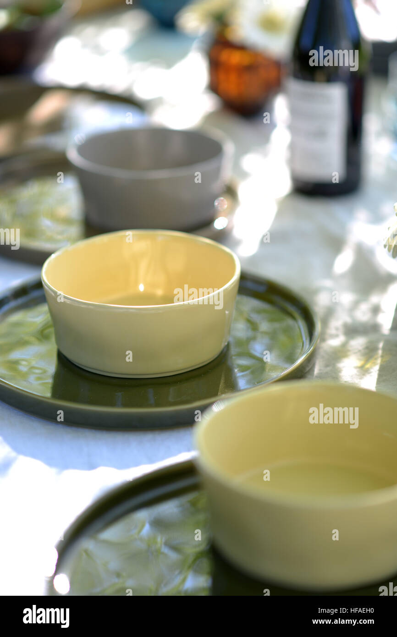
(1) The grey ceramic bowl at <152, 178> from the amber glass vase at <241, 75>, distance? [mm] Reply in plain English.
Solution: Straight-line distance, the grey ceramic bowl at <152, 178> to the amber glass vase at <241, 75>: 426mm.
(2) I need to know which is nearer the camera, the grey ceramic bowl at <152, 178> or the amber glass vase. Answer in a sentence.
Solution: Of the grey ceramic bowl at <152, 178> and the amber glass vase, nearest the camera position is the grey ceramic bowl.
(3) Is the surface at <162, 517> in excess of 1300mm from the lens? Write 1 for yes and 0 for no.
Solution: 0
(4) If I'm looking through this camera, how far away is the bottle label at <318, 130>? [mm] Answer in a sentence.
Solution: The bottle label at <318, 130> appears at a camera distance of 1160mm.
